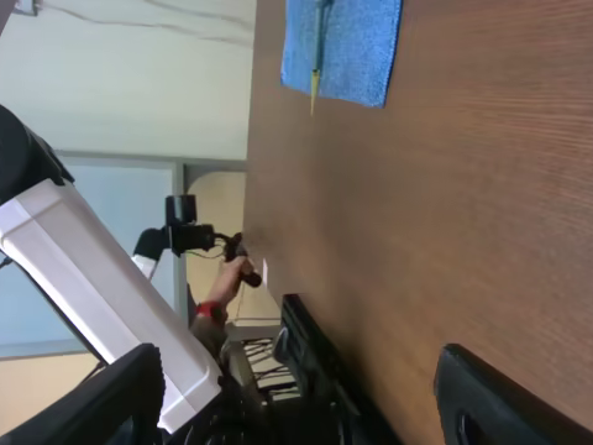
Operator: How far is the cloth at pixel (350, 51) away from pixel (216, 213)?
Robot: About 1.22 meters
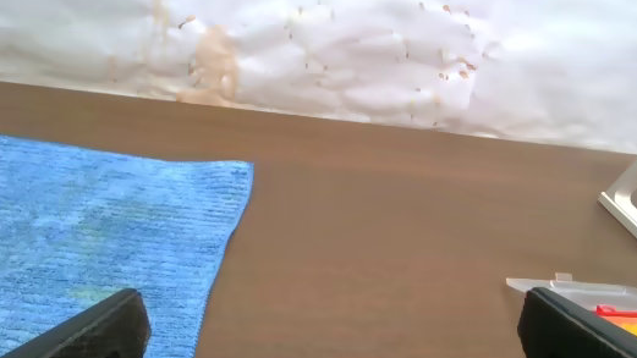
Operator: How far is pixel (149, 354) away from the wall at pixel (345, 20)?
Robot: About 0.47 meters
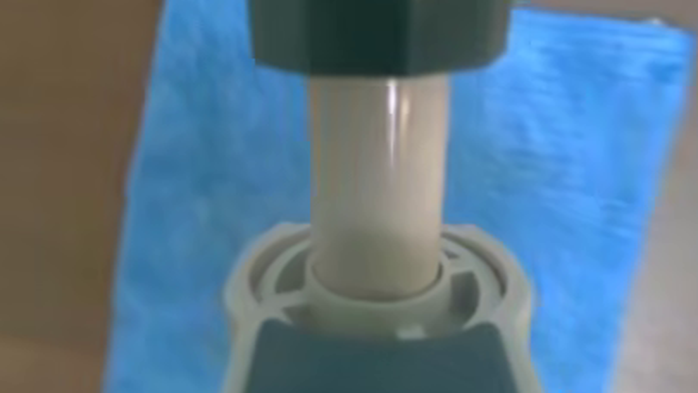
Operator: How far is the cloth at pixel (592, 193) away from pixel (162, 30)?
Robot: About 0.26 meters
